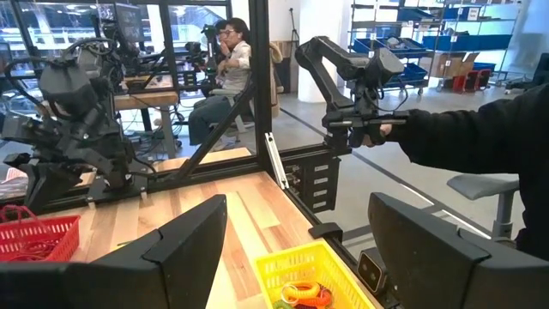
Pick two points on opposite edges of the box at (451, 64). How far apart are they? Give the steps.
Physical span: about 87.2 cm
Edges: (420, 66), (473, 64)
Apparent span = sqrt((473 - 420)^2 + (66 - 64)^2) = 53 px
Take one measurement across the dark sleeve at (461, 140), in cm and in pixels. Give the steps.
Physical span: about 12.4 cm
Edges: (457, 111), (466, 172)
Apparent span = sqrt((466 - 457)^2 + (172 - 111)^2) = 62 px
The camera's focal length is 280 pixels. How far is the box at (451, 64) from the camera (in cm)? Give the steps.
Depth = focal length * physical span / apparent span = 280 * 87.2 / 53 = 460.7 cm
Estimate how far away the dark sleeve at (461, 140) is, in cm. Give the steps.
Depth = focal length * physical span / apparent span = 280 * 12.4 / 62 = 56.0 cm
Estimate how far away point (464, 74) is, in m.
4.873
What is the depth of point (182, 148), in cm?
275.6
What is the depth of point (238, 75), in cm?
229.2
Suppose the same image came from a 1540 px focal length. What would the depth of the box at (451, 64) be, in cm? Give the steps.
Depth = focal length * physical span / apparent span = 1540 * 87.2 / 53 = 2533.7 cm
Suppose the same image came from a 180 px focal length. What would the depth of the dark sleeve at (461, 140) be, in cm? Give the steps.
Depth = focal length * physical span / apparent span = 180 * 12.4 / 62 = 36.0 cm
